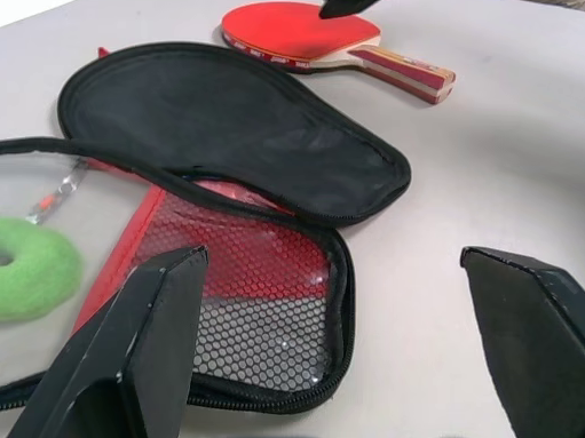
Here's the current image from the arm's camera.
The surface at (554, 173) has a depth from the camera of 32.1 cm.
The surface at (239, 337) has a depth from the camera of 20.2 cm.
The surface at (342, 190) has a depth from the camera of 28.7 cm.
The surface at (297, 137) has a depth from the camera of 33.2 cm.
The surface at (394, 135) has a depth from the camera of 34.8 cm.
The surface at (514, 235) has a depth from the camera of 27.2 cm.
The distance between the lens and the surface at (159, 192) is 26.4 cm.
